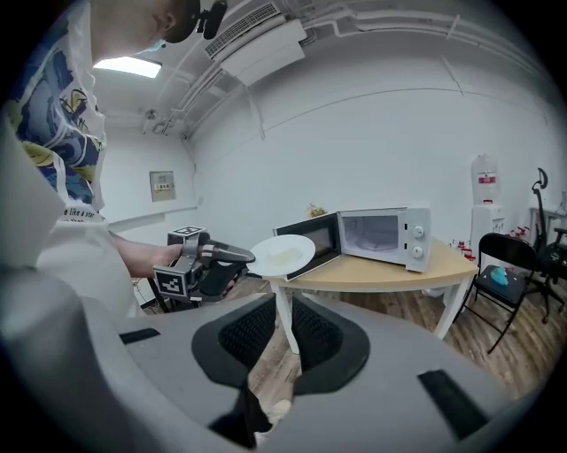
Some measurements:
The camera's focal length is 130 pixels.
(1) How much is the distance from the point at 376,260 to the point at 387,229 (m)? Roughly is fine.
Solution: 0.20
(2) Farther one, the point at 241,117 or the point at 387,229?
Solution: point at 241,117
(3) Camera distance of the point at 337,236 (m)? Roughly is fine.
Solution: 0.67
